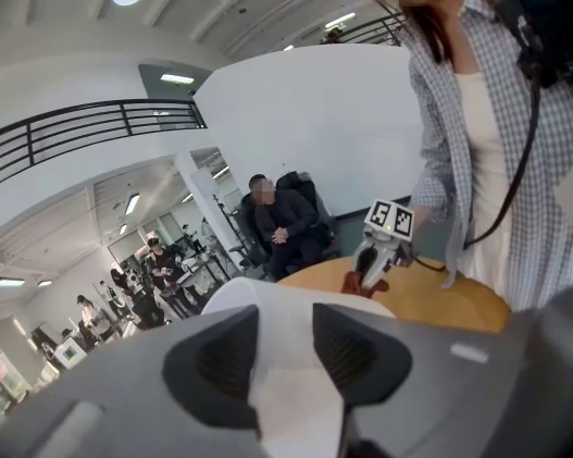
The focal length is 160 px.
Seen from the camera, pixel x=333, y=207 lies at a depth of 246 centimetres.
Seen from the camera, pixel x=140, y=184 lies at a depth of 248 centimetres.
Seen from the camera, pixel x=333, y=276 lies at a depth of 62 centimetres.
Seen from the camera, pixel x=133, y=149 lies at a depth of 155 centimetres.
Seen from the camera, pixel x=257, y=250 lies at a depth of 176 centimetres.
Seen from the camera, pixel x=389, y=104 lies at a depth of 157 centimetres.
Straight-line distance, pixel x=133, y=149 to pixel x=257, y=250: 219 centimetres.
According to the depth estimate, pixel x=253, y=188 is 132 centimetres from the camera.
